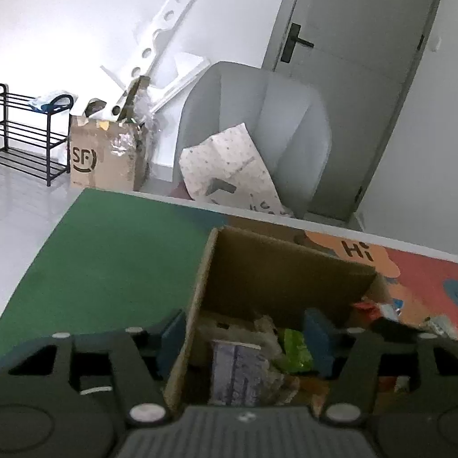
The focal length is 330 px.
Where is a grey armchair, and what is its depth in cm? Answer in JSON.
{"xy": [263, 124], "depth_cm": 103.1}
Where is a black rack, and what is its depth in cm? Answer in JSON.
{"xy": [25, 133], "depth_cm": 175.3}
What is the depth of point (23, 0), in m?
1.273
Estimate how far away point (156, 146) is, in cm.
182.8
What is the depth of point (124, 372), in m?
0.074
